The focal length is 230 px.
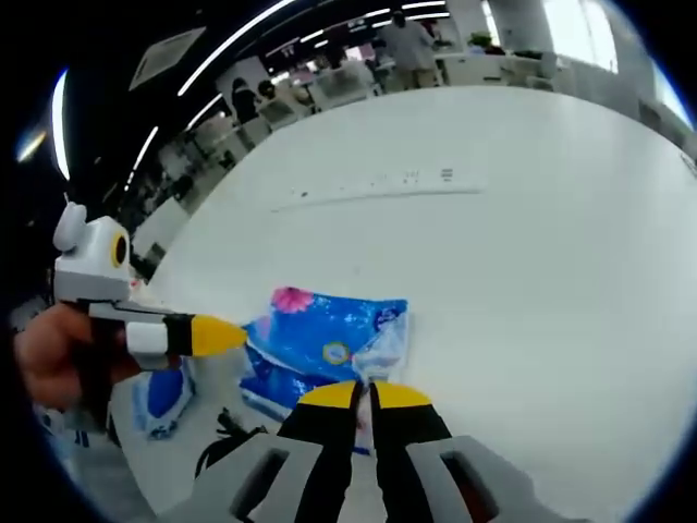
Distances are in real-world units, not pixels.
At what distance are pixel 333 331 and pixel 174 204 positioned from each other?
207.7cm

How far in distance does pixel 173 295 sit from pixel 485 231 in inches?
19.32

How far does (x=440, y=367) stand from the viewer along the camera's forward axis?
0.135m

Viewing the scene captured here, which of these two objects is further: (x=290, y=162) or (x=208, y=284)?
(x=290, y=162)

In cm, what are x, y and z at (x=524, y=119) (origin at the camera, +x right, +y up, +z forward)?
(31.5, 29.2, 28.1)

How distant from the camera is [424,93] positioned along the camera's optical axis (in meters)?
0.519

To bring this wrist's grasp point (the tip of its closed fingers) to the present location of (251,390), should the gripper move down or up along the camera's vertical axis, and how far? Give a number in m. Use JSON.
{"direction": "down", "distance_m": 0.042}

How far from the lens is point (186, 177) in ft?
10.720

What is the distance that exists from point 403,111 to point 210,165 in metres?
4.489

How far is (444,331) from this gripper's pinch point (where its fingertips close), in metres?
0.054

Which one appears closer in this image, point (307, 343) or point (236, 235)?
point (307, 343)

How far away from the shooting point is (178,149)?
9.658 feet

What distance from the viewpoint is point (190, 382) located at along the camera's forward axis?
19.0 cm

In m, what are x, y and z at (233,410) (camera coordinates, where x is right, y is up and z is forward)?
(-0.115, -0.126, 0.163)

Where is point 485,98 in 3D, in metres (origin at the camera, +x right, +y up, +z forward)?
(0.310, 0.427, 0.383)

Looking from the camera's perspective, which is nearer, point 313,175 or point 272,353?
point 272,353

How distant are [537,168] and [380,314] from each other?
26.4cm

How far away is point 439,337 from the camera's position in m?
0.147

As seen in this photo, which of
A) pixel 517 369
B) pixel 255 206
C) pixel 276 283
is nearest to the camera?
pixel 517 369

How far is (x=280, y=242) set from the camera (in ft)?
0.916

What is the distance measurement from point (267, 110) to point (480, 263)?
2.700m

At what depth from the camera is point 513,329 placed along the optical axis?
0.129 metres

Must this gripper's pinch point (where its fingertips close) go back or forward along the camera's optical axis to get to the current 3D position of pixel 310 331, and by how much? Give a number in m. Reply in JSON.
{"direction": "forward", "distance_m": 0.031}

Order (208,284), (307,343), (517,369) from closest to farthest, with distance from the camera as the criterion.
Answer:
(517,369)
(307,343)
(208,284)

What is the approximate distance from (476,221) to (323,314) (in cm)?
15.7

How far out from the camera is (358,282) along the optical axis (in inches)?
7.82

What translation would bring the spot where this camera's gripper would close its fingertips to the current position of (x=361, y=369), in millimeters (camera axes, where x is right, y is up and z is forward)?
(-10, 3, -10)
